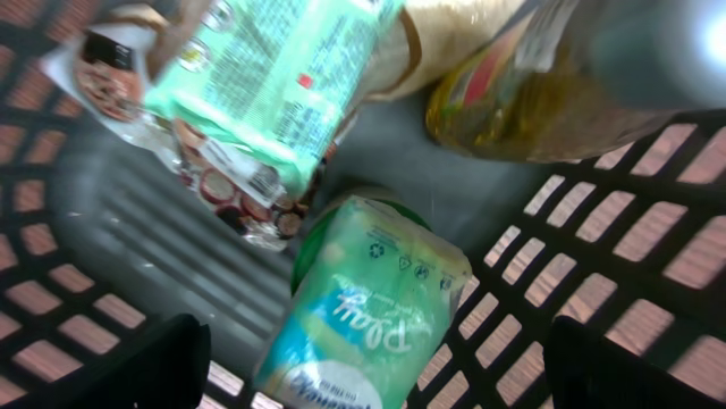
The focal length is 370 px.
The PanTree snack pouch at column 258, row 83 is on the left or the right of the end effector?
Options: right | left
left
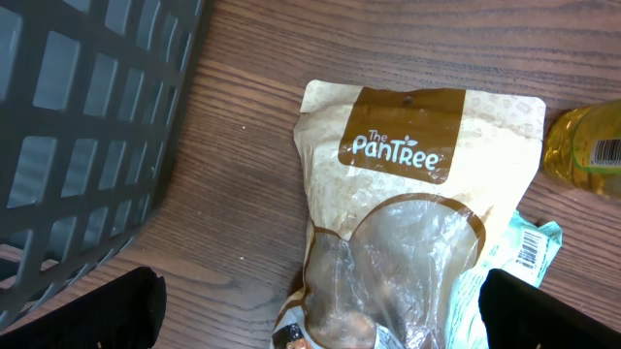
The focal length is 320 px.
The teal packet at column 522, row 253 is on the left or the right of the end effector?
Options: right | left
right
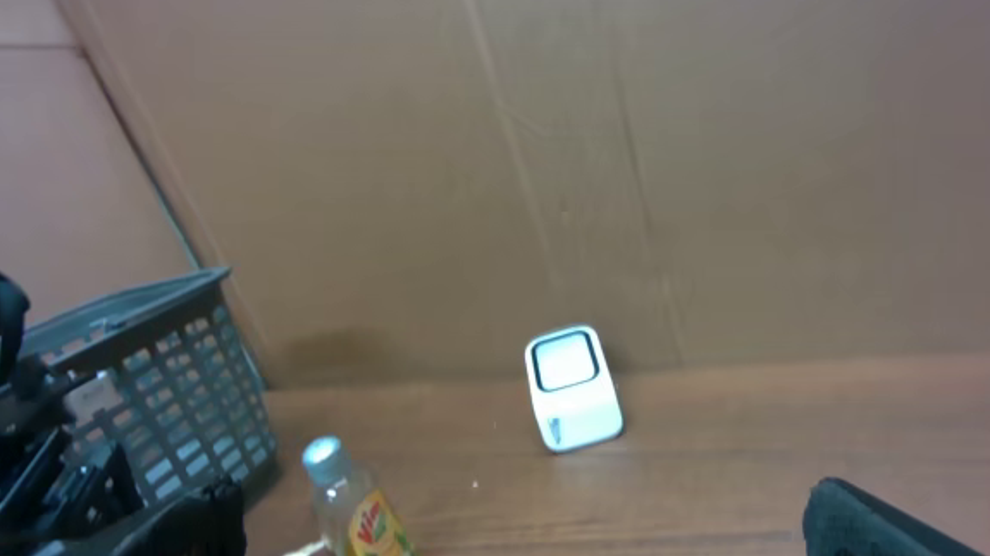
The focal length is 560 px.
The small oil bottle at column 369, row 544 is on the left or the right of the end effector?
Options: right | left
left
